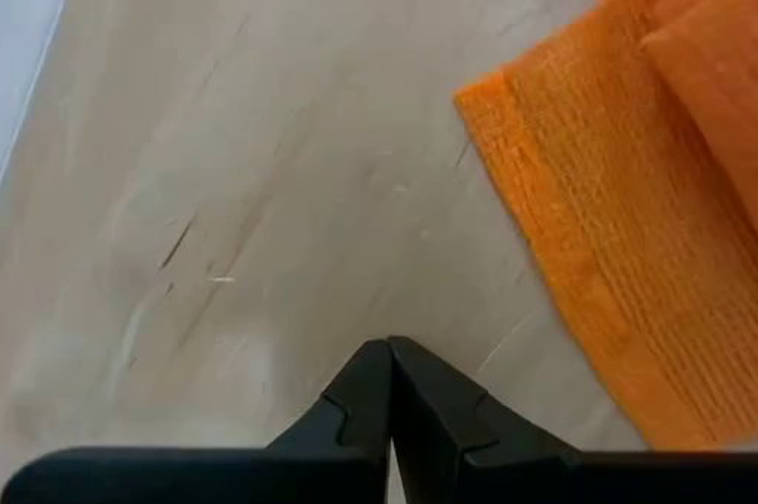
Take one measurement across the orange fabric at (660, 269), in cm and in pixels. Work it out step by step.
Physical span ≈ 9.6 cm
Endpoints: (547, 42), (745, 438)
Span in pixels = √((745 − 547)² + (438 − 42)²) = 443 px
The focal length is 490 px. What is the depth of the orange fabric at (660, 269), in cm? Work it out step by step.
Distance = focal length × physical span / span in pixels = 490 × 9.6 / 443 = 10.6 cm
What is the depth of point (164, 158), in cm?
10.0
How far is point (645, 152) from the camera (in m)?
0.10
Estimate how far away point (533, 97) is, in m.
0.10
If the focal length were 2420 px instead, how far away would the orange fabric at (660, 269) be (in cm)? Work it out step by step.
Distance = focal length × physical span / span in pixels = 2420 × 9.6 / 443 = 52.4 cm
